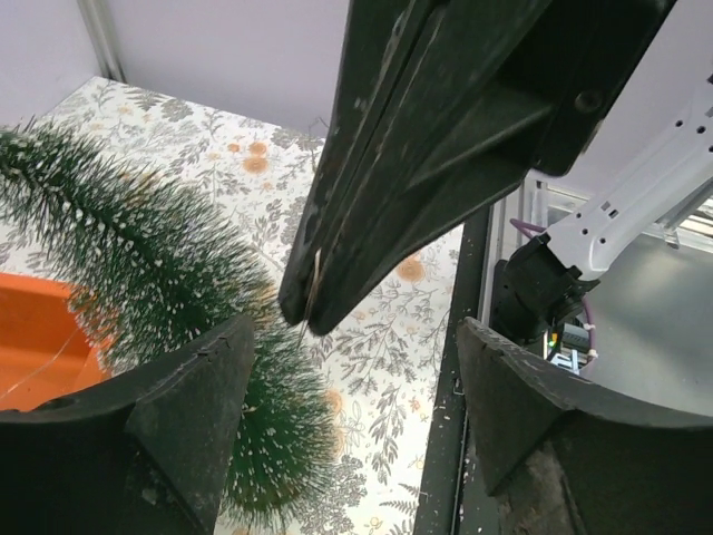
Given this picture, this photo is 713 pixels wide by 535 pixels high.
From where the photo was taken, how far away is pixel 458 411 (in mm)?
504

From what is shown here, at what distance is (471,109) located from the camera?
10.2cm

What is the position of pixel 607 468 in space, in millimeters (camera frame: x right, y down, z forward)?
(35, 28, 61)

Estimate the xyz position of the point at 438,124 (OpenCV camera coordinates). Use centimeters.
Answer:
(1.5, -2.7, 7.9)

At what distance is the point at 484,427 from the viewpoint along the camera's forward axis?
11.9 cm

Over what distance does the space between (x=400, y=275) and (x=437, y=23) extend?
529mm

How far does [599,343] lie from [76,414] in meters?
0.630

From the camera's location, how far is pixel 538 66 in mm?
100

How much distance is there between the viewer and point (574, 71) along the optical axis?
9.8 centimetres

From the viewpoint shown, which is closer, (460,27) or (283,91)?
(460,27)

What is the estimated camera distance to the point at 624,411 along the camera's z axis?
0.071 m

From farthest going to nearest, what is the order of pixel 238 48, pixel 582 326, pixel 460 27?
pixel 238 48 > pixel 582 326 > pixel 460 27

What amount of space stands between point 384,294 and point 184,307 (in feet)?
1.346

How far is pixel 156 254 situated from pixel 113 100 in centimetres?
72.8

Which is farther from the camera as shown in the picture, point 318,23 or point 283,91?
point 283,91

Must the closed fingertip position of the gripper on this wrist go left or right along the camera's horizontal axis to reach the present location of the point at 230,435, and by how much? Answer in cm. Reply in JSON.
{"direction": "left", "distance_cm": 3.5}

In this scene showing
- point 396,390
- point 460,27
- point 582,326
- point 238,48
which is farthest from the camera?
point 238,48

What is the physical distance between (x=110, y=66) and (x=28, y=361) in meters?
0.583

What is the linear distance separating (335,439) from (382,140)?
429mm

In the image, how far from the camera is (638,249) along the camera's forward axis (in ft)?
2.275

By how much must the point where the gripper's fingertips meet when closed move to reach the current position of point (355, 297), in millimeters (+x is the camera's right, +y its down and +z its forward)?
(1, -14, -53)

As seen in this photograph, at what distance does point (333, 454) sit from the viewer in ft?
1.479

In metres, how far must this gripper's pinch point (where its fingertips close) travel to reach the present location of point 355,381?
0.368

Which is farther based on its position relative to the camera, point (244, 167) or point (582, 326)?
point (244, 167)

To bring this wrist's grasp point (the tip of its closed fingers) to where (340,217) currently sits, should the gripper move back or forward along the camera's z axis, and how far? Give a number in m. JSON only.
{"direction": "back", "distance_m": 0.061}

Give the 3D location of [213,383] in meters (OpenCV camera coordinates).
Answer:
(-0.037, 0.029, 0.110)

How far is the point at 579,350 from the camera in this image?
0.560 meters
